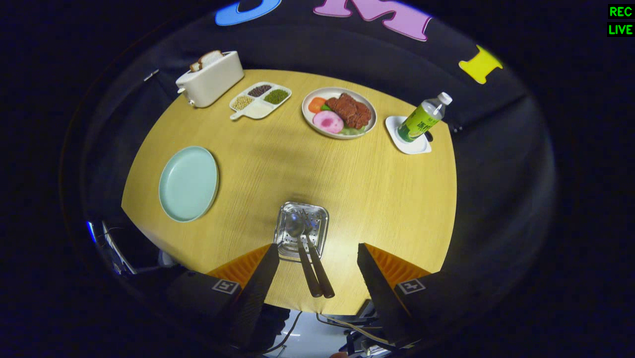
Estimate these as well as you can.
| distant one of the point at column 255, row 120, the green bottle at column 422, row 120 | point at column 255, row 120 |
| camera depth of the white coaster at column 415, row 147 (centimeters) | 38.9 |
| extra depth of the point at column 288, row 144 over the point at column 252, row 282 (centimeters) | 28.5 |
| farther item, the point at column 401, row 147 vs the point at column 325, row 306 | point at column 401, row 147 |
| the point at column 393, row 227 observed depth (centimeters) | 32.7 |
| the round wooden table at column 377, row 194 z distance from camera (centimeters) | 34.7 |
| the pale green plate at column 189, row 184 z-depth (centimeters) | 30.8 |
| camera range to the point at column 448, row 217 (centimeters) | 34.7 |
